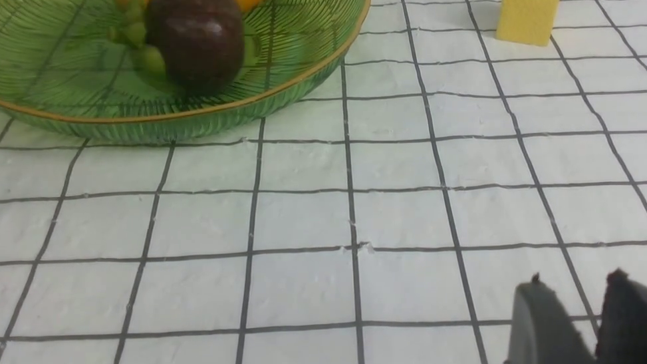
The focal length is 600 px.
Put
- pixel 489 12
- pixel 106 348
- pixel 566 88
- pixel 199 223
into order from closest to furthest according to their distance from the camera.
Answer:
pixel 106 348, pixel 199 223, pixel 566 88, pixel 489 12

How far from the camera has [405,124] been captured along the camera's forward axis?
340mm

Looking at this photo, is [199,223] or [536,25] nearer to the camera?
[199,223]

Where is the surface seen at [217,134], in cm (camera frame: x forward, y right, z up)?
(34.0, -5.9, 2.6)

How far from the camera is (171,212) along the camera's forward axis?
300 millimetres

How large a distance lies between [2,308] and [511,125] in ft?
0.873

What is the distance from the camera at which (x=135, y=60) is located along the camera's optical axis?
1.093 ft

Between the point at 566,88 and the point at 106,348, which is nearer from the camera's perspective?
the point at 106,348

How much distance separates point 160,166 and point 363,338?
148 mm

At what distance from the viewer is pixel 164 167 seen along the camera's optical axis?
323 mm

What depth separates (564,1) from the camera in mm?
429

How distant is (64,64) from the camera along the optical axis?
1.299 feet

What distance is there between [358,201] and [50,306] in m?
0.146

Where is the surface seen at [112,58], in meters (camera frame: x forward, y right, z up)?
(0.403, -0.139, 0.081)

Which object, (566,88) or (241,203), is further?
(566,88)

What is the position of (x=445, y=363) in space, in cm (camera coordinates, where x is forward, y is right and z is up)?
(23.5, 4.8, -7.1)

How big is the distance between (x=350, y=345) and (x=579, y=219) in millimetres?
126

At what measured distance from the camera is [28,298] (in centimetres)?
26.7

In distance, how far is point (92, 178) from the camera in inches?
12.55

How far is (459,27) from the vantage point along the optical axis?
41.2 centimetres

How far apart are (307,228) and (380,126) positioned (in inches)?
3.33

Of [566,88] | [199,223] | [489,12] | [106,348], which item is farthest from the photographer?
[489,12]

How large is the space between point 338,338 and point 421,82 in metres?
0.183
